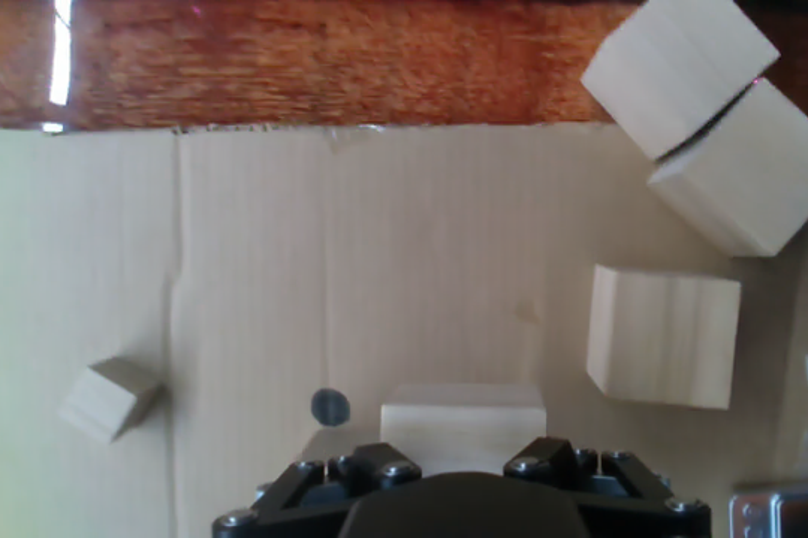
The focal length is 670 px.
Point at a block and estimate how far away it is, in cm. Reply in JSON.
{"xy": [747, 184], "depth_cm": 32.1}
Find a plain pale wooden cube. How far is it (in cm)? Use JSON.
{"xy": [665, 316], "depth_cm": 32.2}
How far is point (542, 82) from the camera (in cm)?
38.1
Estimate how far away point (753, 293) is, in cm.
38.3
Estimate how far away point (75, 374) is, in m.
0.380
